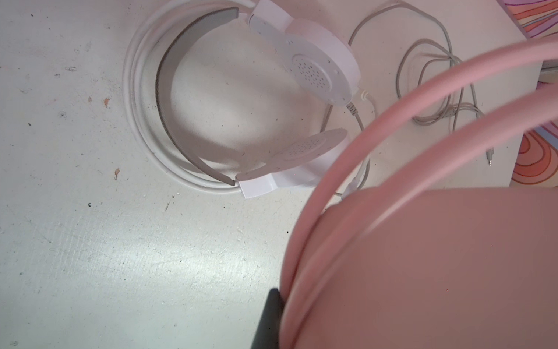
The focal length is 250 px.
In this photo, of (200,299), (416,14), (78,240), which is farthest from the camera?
(416,14)

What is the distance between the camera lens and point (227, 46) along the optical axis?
10.61 inches

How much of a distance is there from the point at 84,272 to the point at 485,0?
732 millimetres

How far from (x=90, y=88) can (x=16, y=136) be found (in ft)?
0.220

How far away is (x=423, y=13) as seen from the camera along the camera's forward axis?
0.382 meters

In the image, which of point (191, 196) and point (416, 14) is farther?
point (416, 14)

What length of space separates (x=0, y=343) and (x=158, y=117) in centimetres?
23.2

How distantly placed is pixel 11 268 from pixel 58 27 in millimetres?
200

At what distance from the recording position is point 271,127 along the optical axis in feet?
1.006

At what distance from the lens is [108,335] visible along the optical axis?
0.880ft

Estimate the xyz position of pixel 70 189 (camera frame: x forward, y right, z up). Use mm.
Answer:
(234, -192, -12)

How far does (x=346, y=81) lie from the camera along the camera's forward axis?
23.0 centimetres

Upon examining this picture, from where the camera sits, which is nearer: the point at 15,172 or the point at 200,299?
the point at 15,172

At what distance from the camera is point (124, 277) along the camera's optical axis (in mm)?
265

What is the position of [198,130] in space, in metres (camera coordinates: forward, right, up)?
(0.272, -0.087, 0.045)

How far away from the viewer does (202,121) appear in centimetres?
27.1

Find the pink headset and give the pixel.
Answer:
(466,283)

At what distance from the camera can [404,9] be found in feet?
1.206
